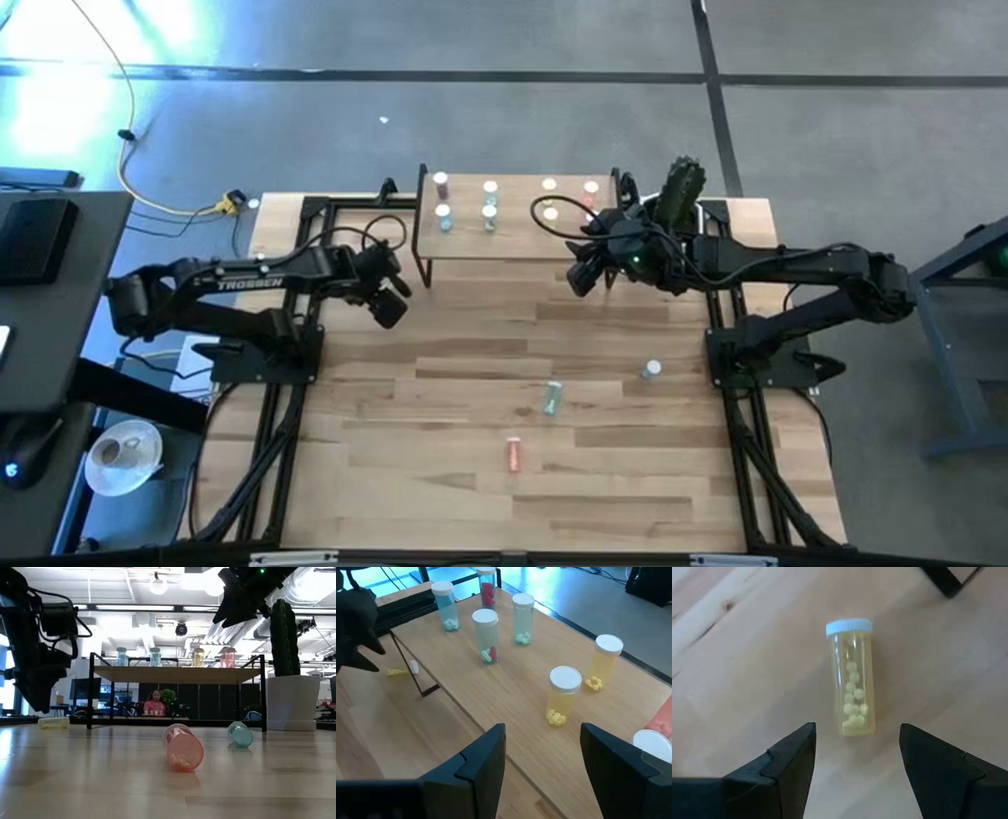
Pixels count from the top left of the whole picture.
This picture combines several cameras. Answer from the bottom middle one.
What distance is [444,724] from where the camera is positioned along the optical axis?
0.403 m

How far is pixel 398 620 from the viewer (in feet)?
1.941

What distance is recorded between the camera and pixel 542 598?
2383mm

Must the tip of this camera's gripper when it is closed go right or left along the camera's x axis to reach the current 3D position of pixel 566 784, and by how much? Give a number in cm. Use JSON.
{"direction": "right", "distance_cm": 3.2}

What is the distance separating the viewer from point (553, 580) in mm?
2629

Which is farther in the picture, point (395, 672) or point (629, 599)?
point (629, 599)

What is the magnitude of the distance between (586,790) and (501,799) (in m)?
0.170

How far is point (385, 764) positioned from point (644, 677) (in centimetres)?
38.8

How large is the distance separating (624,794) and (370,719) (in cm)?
44.2

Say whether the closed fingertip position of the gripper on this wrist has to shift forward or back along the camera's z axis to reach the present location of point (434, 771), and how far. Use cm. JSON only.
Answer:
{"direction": "back", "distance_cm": 4.3}

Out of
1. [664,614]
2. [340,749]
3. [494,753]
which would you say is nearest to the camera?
[494,753]

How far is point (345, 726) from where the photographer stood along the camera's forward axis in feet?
1.340

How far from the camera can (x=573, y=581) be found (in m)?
2.608

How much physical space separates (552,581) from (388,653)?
2.557 metres

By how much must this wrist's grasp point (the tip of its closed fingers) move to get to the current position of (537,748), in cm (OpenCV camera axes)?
(1.1, 3.3, 10.3)

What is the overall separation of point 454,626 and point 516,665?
4.39 inches

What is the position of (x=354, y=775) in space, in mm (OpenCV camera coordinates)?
(-220, 122, 353)

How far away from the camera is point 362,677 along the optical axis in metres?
0.482

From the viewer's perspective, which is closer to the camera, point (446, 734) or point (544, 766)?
point (544, 766)

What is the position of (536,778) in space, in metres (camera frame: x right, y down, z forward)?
(0.028, 0.073, 0.192)

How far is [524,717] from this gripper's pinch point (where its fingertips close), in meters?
0.126

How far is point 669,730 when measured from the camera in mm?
194

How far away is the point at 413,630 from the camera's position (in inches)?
13.12

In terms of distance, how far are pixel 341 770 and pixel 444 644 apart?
24.8 centimetres

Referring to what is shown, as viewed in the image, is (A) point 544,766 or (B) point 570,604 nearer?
(A) point 544,766

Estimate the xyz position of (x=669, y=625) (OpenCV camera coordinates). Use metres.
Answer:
(1.591, -0.658, 2.026)

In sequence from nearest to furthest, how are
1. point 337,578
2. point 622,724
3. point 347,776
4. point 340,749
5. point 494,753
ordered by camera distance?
point 494,753 → point 622,724 → point 337,578 → point 347,776 → point 340,749
